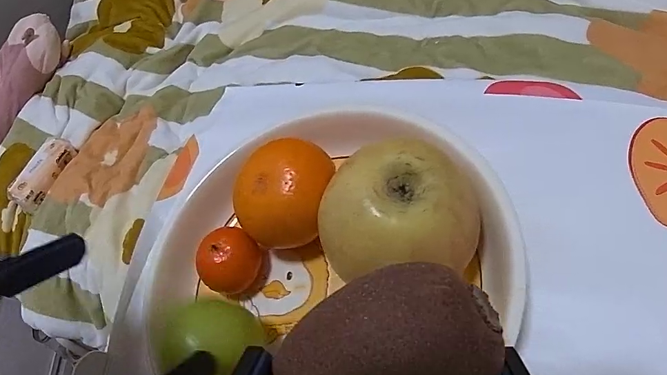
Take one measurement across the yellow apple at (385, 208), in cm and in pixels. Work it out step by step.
Physical span ≈ 6.7 cm
Edge pixels: (318, 214), (477, 201)
Span in the image = √((477 - 318)² + (214 - 201)²) = 160 px
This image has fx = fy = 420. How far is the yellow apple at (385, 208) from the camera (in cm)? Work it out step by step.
Depth = focal length × physical span / span in the image = 420 × 6.7 / 160 = 17.6 cm
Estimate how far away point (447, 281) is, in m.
0.107
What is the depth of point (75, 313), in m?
0.584
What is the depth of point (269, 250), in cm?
23.7
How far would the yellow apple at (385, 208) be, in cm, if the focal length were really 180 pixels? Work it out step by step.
Depth = focal length × physical span / span in the image = 180 × 6.7 / 160 = 7.5 cm
